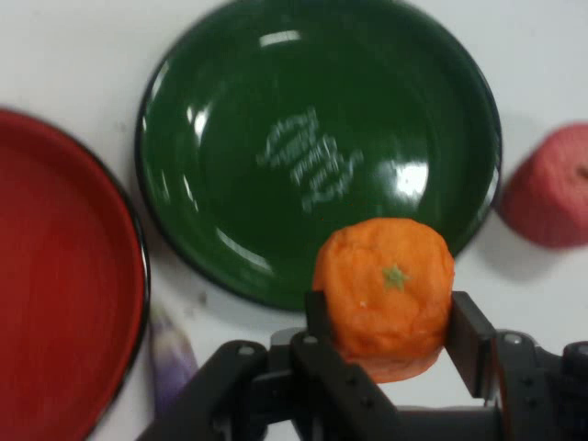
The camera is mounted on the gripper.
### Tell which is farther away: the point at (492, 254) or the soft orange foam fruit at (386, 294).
the point at (492, 254)

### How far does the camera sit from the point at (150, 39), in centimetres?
39.5cm

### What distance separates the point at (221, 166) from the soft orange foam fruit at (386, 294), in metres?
0.218m

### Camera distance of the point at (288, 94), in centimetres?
37.9cm

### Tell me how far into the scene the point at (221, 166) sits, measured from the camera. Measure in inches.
14.3in

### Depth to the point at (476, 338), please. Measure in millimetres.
146mm

